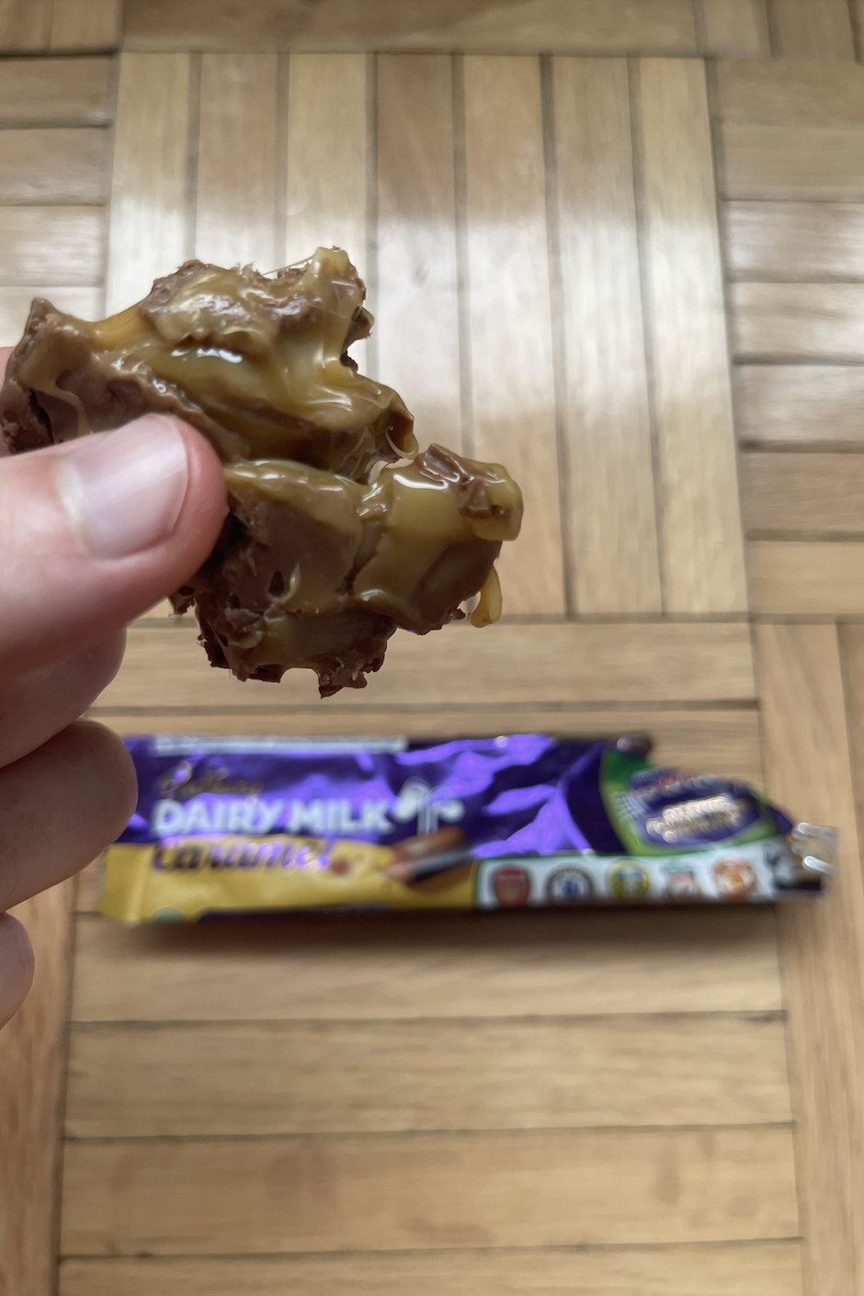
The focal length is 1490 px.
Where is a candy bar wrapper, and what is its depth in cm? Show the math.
Location: (439, 827)
Edge pixels: (129, 827), (833, 832)
Apparent size = sqrt((833 - 129)^2 + (832 - 827)^2) = 704 px
Physical size: about 16.0 cm
Distance from the camera = focal length * physical size / apparent size = 1490 * 16.0 / 704 = 33.9 cm
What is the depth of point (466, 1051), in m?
0.335
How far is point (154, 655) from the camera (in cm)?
35.0
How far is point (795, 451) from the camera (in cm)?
37.5
